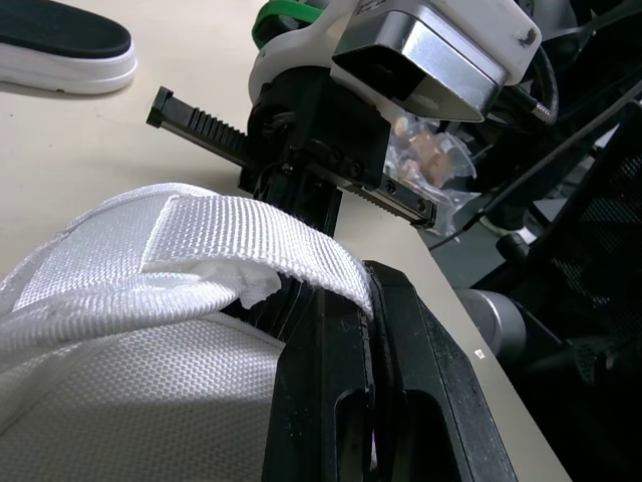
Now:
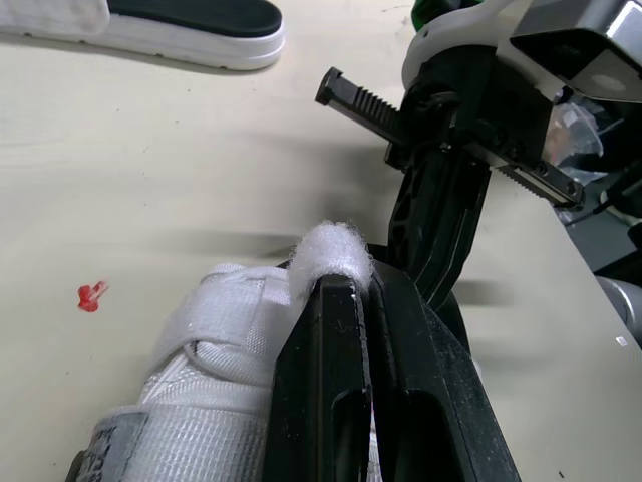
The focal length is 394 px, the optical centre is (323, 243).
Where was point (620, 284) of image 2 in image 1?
[488, 295]
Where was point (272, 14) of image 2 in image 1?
[119, 35]
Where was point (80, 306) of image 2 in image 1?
out of view
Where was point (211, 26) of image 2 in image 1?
[40, 43]
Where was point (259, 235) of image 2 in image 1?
hidden
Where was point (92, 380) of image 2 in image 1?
out of view
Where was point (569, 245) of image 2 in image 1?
[431, 263]
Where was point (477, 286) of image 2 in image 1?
hidden
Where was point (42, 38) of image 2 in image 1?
out of view
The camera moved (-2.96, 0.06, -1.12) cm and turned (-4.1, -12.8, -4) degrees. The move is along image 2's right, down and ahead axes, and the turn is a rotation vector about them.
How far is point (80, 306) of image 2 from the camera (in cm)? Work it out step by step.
Match in image 1: out of view, so can't triangulate
Estimated depth ≈ 15.2 cm
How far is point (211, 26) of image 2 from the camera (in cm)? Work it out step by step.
Match in image 1: (40, 43)
Lens distortion: too large to triangulate
Estimated depth ≈ 26.1 cm
